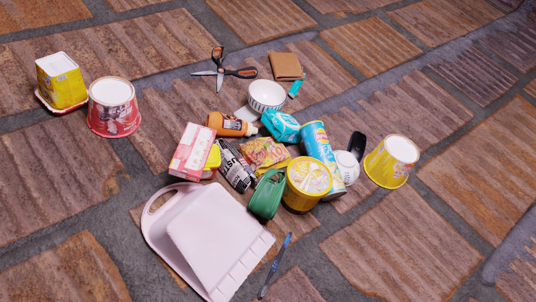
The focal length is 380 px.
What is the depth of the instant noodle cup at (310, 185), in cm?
97.2
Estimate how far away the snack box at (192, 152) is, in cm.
91.5
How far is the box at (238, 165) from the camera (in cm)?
100.7
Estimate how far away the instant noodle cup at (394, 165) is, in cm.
112.0
